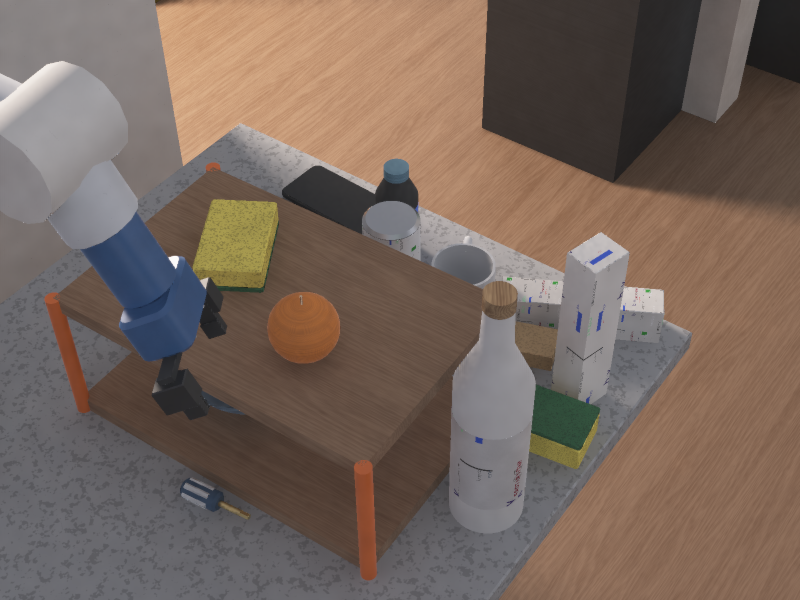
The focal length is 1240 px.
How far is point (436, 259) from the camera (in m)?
1.414
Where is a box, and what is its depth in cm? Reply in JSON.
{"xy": [589, 318], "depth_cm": 123.5}
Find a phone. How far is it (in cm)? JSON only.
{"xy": [330, 197], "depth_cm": 159.0}
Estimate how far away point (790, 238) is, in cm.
243.3
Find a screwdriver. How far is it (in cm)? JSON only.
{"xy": [207, 497], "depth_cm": 124.4}
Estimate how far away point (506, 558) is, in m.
1.215
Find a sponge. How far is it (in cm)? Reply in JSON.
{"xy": [237, 244], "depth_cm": 124.4}
